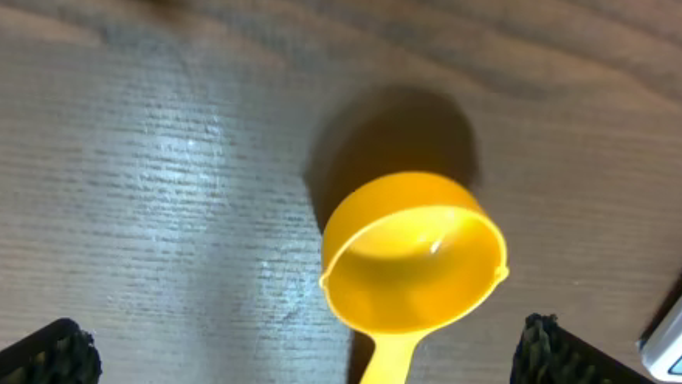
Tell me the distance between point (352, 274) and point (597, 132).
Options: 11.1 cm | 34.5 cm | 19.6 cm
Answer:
11.1 cm
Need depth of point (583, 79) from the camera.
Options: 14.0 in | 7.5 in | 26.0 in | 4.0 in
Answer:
7.5 in
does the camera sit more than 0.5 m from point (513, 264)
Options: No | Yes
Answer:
No
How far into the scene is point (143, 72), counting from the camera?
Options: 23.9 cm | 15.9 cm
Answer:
15.9 cm
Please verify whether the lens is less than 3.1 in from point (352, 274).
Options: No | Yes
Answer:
No
